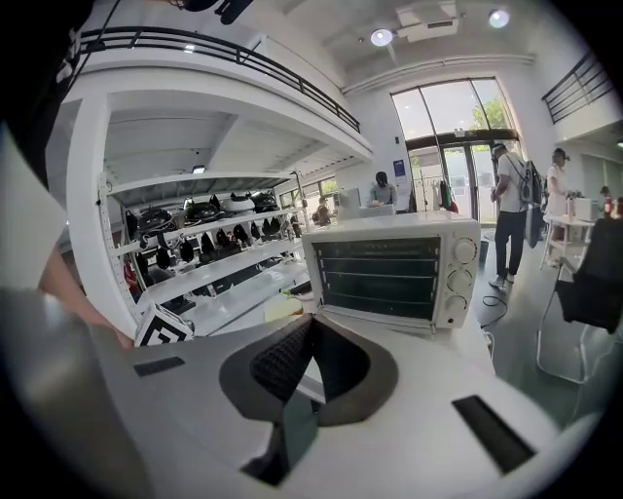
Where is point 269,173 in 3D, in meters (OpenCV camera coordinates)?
(-0.513, -0.781, 1.515)

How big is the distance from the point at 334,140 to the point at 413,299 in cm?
308.5

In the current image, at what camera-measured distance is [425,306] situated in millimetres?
301

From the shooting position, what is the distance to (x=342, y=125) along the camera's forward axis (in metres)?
2.464

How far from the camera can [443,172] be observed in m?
3.011

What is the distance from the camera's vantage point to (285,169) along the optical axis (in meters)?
3.845

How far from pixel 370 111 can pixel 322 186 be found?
3.145 m

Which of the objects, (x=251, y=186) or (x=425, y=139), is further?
(x=425, y=139)

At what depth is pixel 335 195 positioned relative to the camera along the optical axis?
4.791 meters

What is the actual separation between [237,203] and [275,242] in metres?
0.926

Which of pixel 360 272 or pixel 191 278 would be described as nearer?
pixel 360 272

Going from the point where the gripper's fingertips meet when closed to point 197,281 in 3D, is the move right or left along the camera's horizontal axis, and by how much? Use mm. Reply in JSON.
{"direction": "left", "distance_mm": 979}

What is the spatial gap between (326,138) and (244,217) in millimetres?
2217

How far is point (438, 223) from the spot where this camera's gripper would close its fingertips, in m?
0.291

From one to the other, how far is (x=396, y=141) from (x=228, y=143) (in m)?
4.277

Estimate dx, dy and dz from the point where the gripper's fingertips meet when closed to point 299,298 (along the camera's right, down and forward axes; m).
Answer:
(-0.056, 0.169, 0.463)

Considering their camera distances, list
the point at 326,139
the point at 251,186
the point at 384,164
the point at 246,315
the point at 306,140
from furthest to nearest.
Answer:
the point at 384,164 > the point at 306,140 > the point at 326,139 > the point at 251,186 > the point at 246,315

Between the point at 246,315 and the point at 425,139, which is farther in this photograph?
the point at 425,139

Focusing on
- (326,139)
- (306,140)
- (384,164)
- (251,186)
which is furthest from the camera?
(384,164)

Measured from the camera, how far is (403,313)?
1.102ft

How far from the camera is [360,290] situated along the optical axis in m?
0.397

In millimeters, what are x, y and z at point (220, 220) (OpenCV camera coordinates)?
(-818, -198, 1135)

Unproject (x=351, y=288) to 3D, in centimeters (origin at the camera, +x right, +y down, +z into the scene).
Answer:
(10.7, 13.2, 41.0)

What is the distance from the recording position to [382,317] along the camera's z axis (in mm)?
358

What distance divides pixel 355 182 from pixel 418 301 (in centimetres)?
487.9

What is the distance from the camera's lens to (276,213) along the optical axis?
63.40 inches

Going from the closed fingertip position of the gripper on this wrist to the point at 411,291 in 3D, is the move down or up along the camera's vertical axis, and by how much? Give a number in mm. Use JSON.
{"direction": "down", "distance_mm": 68}
